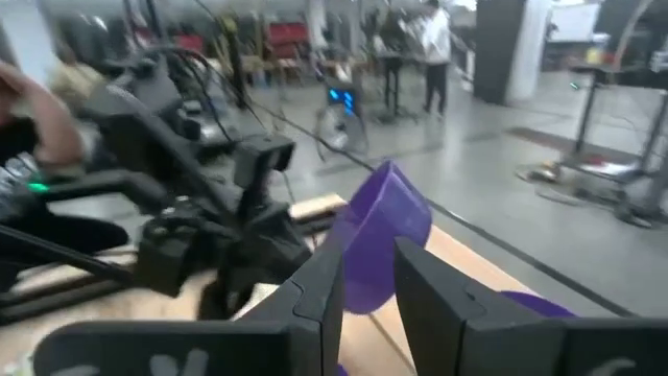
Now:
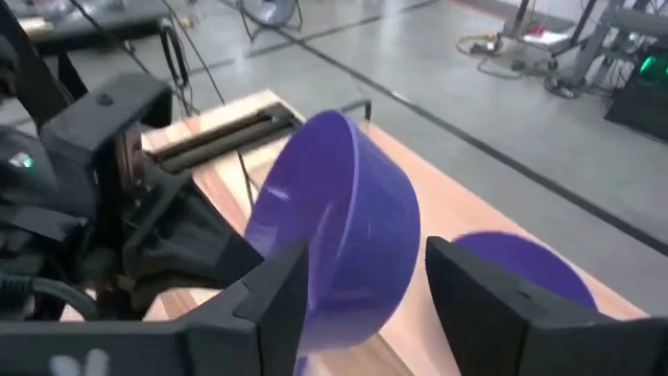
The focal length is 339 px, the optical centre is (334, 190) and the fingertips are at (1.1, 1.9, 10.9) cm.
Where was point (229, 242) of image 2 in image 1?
[302, 252]
